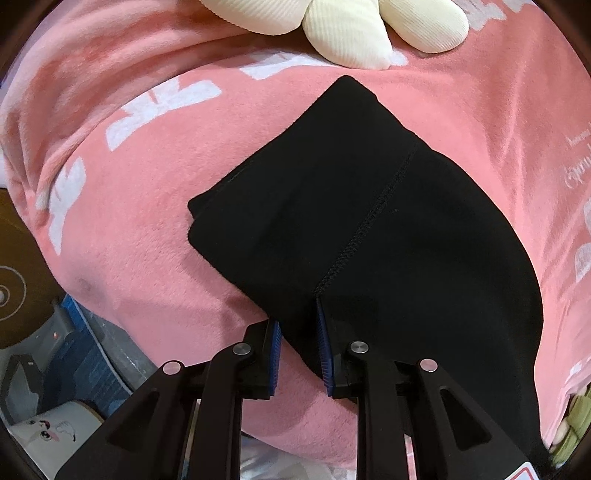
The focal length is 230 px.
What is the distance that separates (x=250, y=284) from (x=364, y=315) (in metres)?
0.066

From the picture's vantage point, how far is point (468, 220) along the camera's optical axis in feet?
0.456

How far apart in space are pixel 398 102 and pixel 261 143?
17.2 centimetres

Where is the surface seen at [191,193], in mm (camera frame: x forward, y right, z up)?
(139, -71, 36)

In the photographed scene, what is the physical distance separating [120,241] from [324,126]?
0.522 feet

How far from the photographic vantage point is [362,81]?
0.197m

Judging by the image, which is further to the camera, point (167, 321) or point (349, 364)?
point (167, 321)

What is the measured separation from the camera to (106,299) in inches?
4.47

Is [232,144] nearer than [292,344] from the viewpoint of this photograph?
No

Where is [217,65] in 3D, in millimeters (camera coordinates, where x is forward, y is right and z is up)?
(174, -83, 193)

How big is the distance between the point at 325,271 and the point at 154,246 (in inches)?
4.28

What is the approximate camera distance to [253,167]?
0.397ft

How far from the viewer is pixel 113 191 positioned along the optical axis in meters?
0.128

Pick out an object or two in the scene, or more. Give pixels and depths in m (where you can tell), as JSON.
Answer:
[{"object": "cream flower-shaped pillow", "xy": [347, 29]}, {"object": "pink blanket", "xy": [147, 206], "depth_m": 0.132}, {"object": "black pants", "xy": [369, 206], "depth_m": 0.133}]

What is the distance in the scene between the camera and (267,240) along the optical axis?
0.118 meters

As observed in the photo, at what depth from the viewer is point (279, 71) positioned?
182mm

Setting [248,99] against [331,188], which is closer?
[331,188]

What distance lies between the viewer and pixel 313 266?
121 mm
